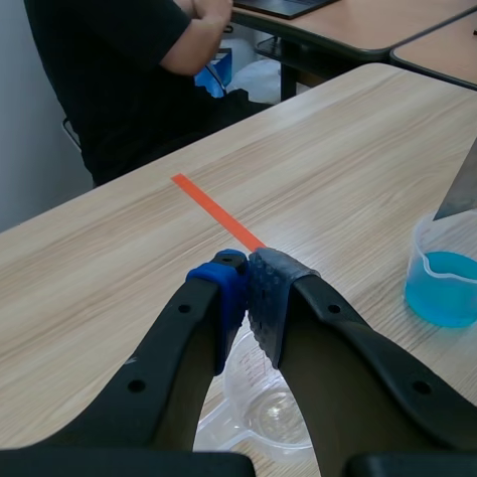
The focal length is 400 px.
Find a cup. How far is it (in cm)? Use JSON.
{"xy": [469, 256], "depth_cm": 40.0}
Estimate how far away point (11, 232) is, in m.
0.570
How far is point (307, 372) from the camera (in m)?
0.089
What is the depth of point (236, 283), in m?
0.100
